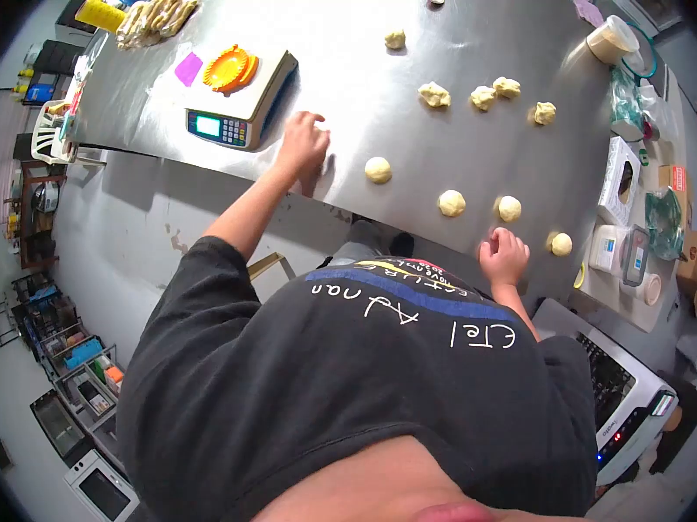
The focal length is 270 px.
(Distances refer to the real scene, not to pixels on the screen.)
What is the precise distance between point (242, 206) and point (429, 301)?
296 mm

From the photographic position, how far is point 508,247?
41.3cm

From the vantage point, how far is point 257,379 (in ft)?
0.451

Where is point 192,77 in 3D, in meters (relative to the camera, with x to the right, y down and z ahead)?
(-0.410, -0.480, 0.481)

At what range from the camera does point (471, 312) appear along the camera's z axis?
0.663 ft

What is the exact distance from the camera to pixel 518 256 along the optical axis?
412mm

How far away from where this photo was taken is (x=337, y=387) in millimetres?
147

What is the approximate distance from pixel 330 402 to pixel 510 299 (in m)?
0.418

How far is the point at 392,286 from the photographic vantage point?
207 millimetres

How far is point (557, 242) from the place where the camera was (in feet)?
1.341

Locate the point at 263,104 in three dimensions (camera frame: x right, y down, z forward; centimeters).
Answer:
(-16.7, -30.6, 44.0)

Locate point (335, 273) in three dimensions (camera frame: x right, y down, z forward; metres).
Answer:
(-0.010, 0.010, 0.206)

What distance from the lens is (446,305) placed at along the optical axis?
0.689 ft

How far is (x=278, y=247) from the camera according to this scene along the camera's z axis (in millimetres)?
1383

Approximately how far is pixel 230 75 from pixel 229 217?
310 mm
